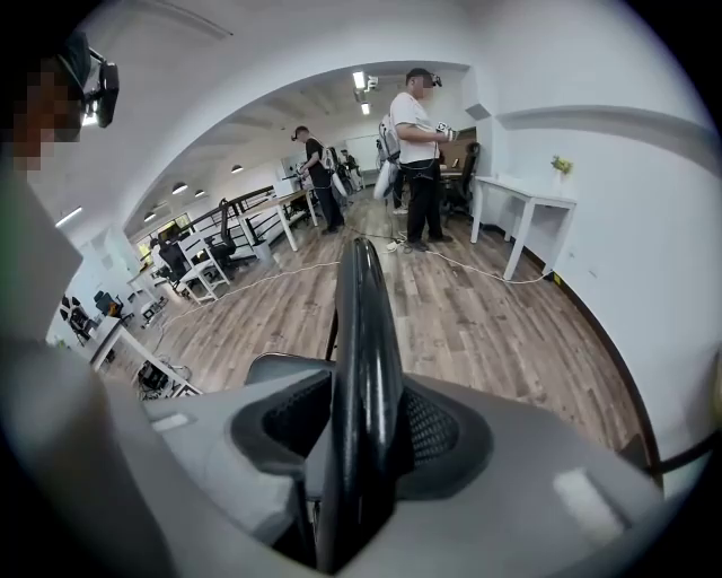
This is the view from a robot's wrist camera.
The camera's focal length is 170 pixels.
**How much distance separates the camera from the spot at pixel column 499, row 202 in metres? Digits only.**
1.74

**Could you check which is nearer to the camera, the spot at pixel column 315, row 243 or the spot at pixel column 446, row 378?**
spot at pixel column 446, row 378

**I'm wondering how far the spot at pixel column 229, row 347 is from the backrest at pixel column 469, row 164. (Unit: metres) Digits only.**
3.39

